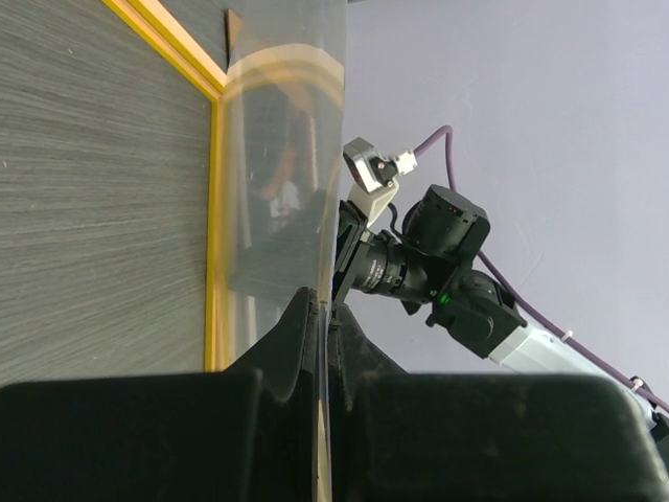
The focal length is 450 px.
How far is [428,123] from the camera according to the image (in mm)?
808

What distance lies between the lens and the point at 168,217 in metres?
0.357

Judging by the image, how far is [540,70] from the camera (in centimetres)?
75.5

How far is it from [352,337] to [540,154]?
2.547ft

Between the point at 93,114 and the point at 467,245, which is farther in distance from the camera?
the point at 467,245

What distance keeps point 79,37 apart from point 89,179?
88 mm

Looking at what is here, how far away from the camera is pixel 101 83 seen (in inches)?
11.57

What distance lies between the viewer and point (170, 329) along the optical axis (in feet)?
1.156

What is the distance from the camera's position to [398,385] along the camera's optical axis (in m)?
0.035

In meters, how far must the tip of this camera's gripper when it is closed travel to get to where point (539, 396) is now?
0.117

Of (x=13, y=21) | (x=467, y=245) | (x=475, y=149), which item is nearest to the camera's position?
(x=13, y=21)

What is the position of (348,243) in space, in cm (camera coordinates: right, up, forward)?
(1.3, 0.7, 40.1)

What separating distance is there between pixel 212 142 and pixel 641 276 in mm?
731

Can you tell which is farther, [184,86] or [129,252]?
[184,86]

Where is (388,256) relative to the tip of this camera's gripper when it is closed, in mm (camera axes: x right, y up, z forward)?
(53, 13, 277)

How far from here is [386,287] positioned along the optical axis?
43.5 cm

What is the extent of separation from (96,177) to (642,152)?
0.804 m

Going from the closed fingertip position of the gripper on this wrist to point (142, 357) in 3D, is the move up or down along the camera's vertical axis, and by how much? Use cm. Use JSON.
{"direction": "down", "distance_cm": 5.6}

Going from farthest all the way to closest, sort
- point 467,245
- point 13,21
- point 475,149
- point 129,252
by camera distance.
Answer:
point 475,149, point 467,245, point 129,252, point 13,21

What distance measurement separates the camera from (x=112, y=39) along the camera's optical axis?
30.7 centimetres

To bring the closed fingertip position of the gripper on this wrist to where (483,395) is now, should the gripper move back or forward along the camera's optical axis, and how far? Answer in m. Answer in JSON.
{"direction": "back", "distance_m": 0.115}

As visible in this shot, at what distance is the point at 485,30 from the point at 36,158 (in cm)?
74.7

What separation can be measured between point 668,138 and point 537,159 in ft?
0.656

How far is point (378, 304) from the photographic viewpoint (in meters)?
0.876

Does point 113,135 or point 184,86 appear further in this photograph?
point 184,86

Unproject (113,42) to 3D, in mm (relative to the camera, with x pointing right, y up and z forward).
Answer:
(-151, 143, 308)

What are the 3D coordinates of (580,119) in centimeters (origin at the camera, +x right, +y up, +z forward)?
(41.3, 22.0, 75.0)
